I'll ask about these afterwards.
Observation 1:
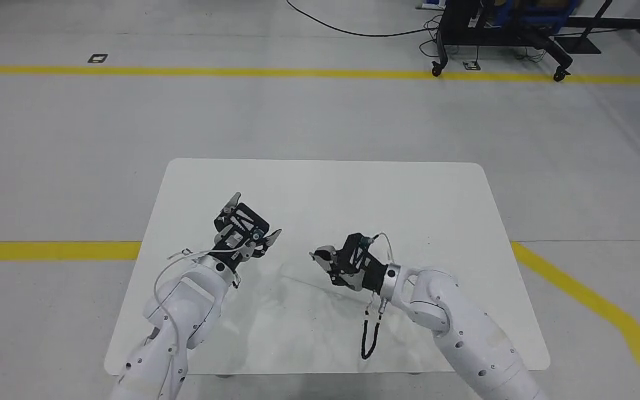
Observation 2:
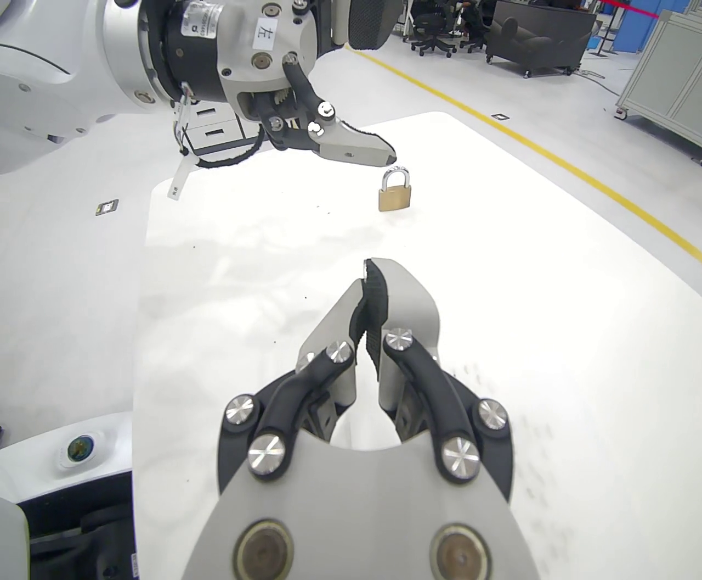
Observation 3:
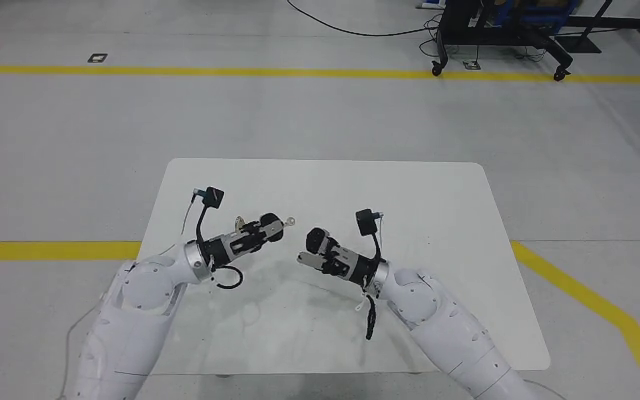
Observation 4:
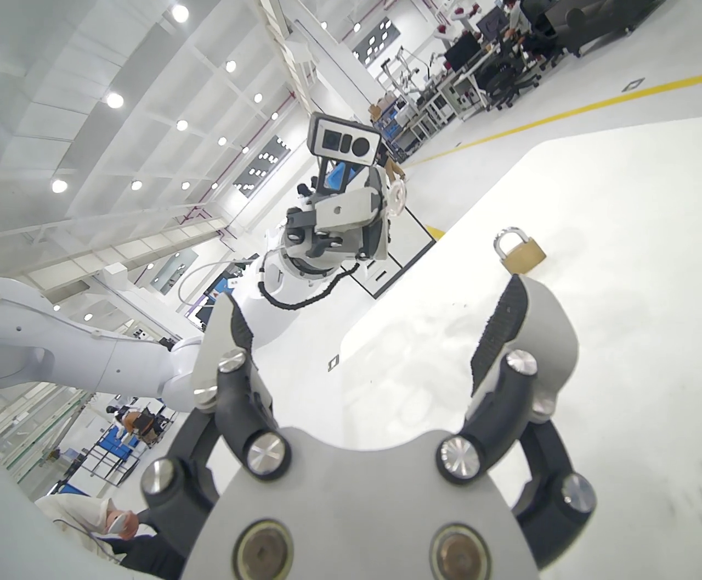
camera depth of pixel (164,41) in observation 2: 0.141 metres
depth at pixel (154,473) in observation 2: 0.193 metres
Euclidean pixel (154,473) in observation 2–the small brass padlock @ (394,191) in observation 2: 0.383 metres
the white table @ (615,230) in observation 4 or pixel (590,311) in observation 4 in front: pixel (590,311) in observation 4
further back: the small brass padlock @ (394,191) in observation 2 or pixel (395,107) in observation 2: pixel (395,107) in observation 2
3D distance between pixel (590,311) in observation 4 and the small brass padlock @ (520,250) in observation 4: 0.103 metres
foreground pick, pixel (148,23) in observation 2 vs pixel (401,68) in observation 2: pixel (148,23) in observation 2
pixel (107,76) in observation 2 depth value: 0.144 metres
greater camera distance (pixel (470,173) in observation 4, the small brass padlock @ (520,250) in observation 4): pixel (470,173) in observation 4
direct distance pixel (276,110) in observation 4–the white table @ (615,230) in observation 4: 6.728 metres
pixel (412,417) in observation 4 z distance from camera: 0.295 metres
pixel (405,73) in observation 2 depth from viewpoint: 2.899 metres
